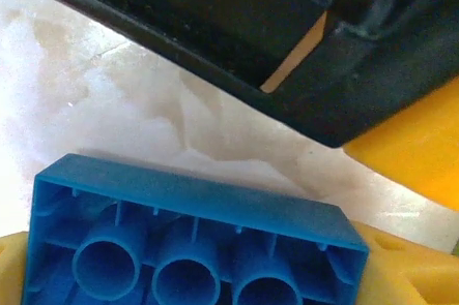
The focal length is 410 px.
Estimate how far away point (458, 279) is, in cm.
6.7
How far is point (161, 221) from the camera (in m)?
0.087
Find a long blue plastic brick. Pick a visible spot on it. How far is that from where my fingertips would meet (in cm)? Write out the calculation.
Where the fingertips would meet: at (178, 251), depth: about 9.3 cm
Long blue plastic brick: at (144, 253), depth: about 8.2 cm
Forward = object depth - fingertip depth = 8.2 - 9.3 = -1.1 cm
Right of the fingertips: about -0.7 cm
Down from the fingertips: about -0.4 cm
Distance = sqrt(forward^2 + right^2 + down^2) = sqrt((-1.1)^2 + (-0.7)^2 + (-0.4)^2) = 1.4 cm
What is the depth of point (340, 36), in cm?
4.8
